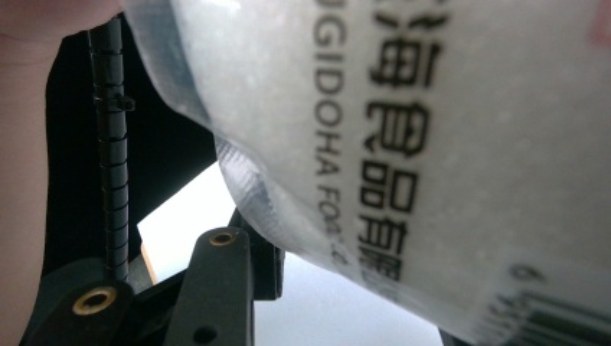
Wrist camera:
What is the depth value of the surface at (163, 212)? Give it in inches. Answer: 14.9
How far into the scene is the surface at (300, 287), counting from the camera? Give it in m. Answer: 0.246
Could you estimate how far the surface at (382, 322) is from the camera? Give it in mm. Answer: 205
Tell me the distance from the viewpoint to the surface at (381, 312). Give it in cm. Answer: 21.0
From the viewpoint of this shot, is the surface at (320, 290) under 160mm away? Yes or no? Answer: No
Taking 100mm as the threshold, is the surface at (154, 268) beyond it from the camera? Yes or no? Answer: Yes
